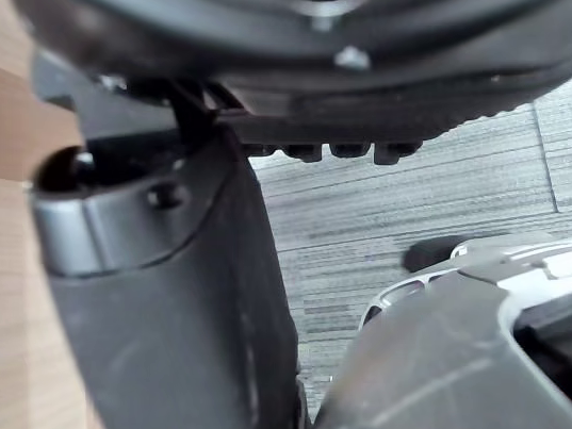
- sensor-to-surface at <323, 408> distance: 75 mm
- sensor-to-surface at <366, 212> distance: 622 mm
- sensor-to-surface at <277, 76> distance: 53 mm
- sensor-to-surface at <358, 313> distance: 624 mm
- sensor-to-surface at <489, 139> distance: 548 mm
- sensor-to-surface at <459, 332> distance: 72 mm
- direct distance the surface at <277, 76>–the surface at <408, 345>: 62 mm
